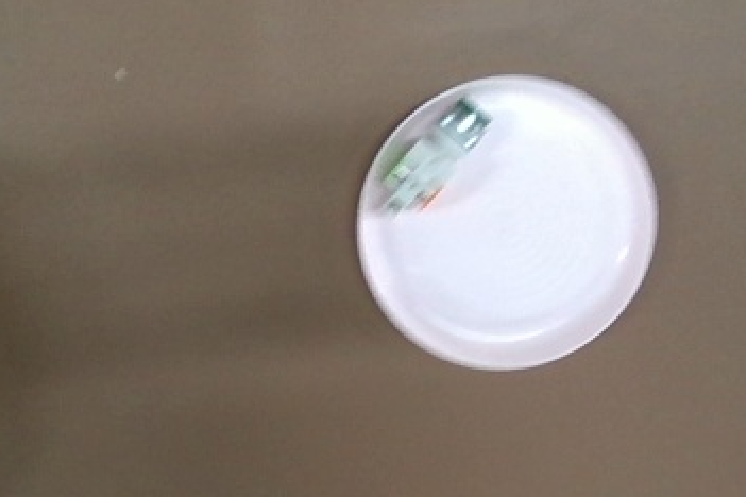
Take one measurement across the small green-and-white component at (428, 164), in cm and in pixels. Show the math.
Physical size: about 8.1 cm
Edge pixels: (389, 210), (477, 107)
Size in pixels = sqrt((477 - 389)^2 + (210 - 107)^2) = 135 px
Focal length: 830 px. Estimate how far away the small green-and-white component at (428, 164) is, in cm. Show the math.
Distance from the camera = focal length * physical size / size in pixels = 830 * 8.1 / 135 = 49.8 cm
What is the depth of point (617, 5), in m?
0.50
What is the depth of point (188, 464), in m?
0.58
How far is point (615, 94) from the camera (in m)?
0.51
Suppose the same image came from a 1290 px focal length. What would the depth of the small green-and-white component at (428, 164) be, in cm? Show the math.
Distance from the camera = focal length * physical size / size in pixels = 1290 * 8.1 / 135 = 77.4 cm
